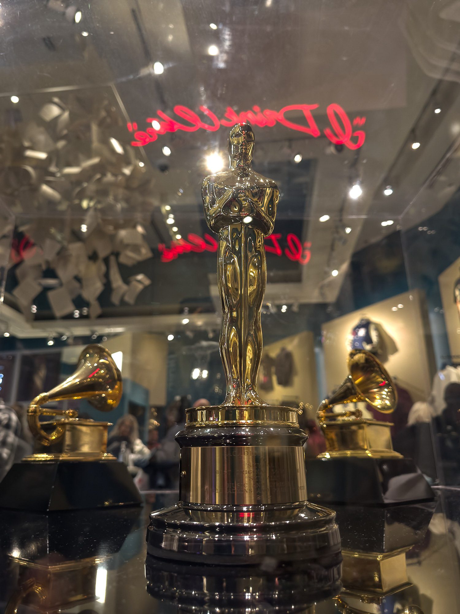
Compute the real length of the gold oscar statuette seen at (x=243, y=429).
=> Measured end to end, the gold oscar statuette seen at (x=243, y=429) is approximately 12.2 inches.
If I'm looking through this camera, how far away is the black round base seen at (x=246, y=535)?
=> The photo places the black round base seen at (x=246, y=535) at a depth of 14.0 inches.
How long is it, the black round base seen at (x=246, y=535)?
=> Judging from the image, the black round base seen at (x=246, y=535) is about 5.0 inches long.
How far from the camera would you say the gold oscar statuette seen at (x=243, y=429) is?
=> The distance between the lens and the gold oscar statuette seen at (x=243, y=429) is 15.3 inches.
